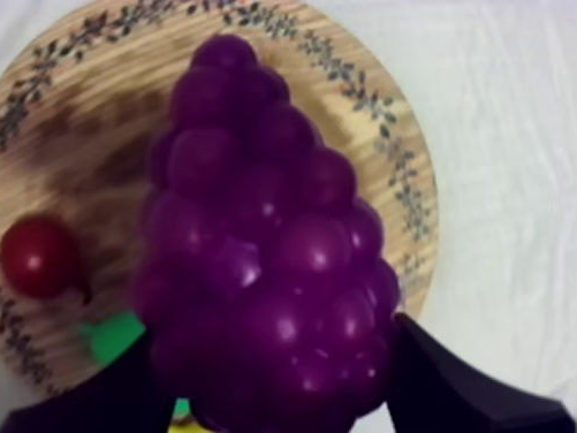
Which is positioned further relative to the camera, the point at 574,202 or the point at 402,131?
the point at 574,202

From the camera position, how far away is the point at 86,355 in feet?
0.89

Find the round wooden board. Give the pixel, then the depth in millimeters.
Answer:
(114,138), 268 millimeters

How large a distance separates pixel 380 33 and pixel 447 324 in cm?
22.2

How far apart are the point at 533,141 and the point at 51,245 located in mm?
366

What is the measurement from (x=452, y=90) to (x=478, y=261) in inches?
5.22

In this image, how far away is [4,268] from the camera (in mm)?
228

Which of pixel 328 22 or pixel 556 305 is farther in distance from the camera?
pixel 556 305

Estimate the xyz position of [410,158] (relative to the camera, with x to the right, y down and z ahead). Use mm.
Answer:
(84, -40, 298)

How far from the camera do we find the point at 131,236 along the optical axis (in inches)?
10.78

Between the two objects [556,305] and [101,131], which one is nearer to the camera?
[101,131]

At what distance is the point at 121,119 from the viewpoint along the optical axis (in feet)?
0.88

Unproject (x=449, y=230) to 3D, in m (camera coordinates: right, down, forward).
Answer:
(0.120, 0.011, 0.317)

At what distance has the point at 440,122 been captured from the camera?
1.025ft

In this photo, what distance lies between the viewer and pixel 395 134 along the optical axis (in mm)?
295

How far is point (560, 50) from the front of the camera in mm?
334

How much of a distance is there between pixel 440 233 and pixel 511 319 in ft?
0.34

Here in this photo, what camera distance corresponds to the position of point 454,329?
0.32m
